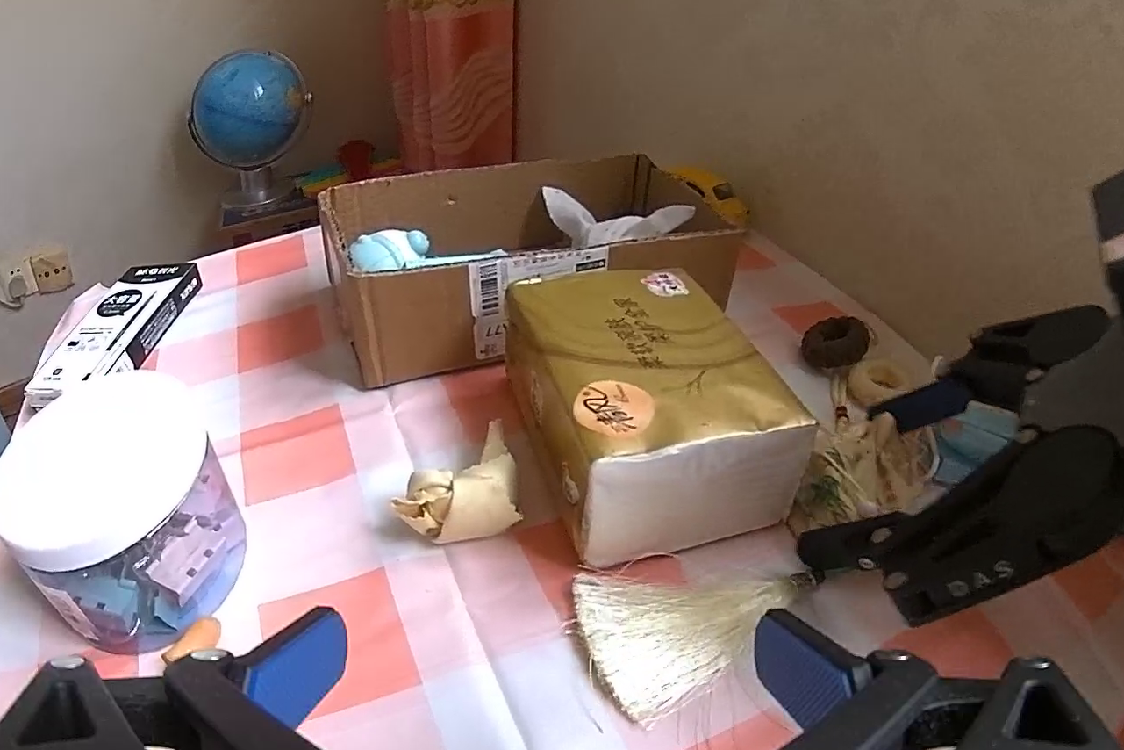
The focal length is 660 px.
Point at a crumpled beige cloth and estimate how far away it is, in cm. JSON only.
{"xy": [461, 498], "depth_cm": 25.3}
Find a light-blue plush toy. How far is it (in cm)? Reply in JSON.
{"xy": [387, 248], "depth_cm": 36.0}
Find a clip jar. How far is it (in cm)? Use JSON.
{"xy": [111, 511], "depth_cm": 19.1}
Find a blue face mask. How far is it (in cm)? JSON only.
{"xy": [970, 440], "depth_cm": 28.3}
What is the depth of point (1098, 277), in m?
0.26
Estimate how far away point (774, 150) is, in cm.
48.1
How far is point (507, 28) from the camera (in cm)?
81.3
